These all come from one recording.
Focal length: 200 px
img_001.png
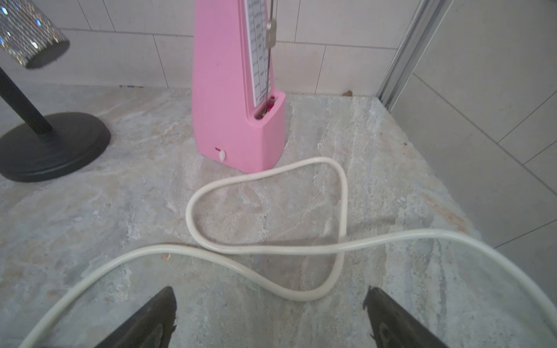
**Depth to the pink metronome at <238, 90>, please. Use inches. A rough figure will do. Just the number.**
8

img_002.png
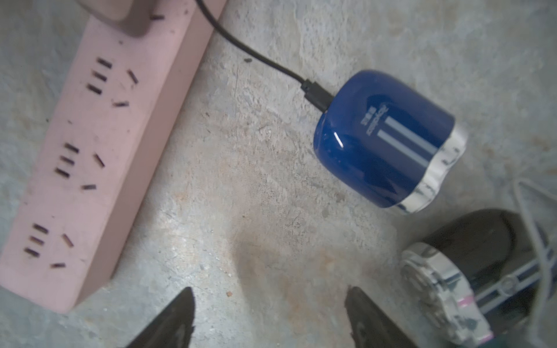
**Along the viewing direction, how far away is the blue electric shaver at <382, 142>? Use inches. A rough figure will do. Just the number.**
4

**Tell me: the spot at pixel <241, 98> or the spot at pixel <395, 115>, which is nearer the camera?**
spot at pixel <395, 115>

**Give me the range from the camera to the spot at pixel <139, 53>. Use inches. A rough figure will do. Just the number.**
4

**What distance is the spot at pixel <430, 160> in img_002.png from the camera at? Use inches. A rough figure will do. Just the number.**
4

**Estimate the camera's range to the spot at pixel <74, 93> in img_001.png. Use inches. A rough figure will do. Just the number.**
14

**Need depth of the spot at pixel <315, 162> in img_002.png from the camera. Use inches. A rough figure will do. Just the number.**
5

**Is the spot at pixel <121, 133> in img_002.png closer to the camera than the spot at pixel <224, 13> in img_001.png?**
Yes.

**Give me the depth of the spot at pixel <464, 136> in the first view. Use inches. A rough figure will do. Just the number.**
12

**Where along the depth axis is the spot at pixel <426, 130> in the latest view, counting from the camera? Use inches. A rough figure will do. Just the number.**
4

